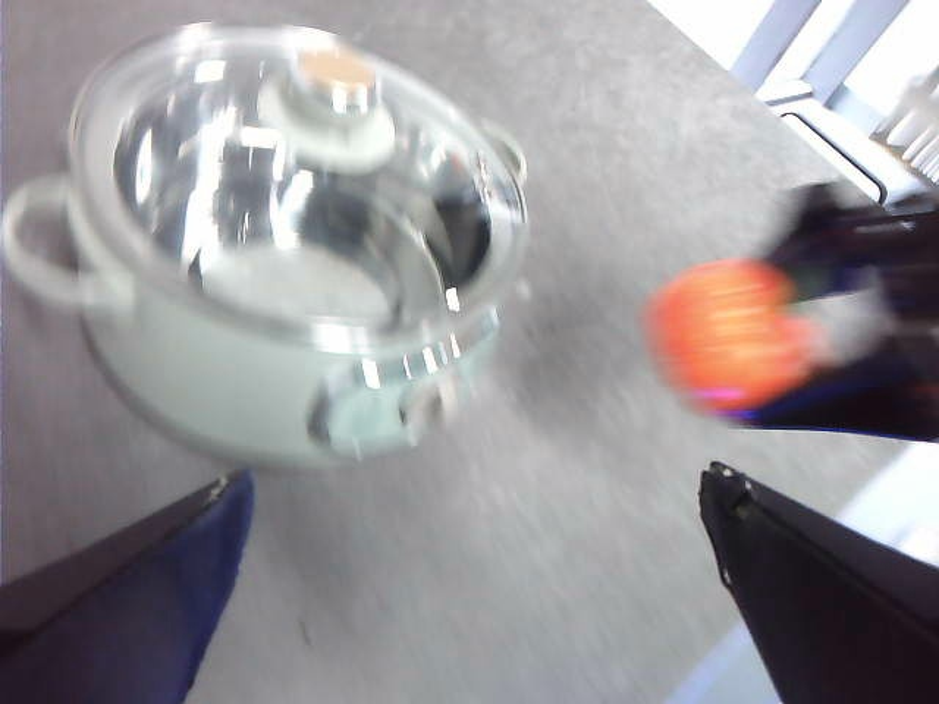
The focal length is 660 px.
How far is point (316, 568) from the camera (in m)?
0.380
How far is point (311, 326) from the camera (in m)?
0.303
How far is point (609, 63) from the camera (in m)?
0.884
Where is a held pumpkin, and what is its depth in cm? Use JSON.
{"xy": [729, 336], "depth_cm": 28.4}
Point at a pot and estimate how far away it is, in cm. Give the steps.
Position in the image: (220, 352)
Endpoints: (71, 117), (473, 369)
Apparent span = √((473 - 71)² + (369 - 117)²) = 474 px
True span ≈ 23.7 cm
Depth = focal length × true span / apparent span = 660 × 23.7 / 474 = 33.0 cm
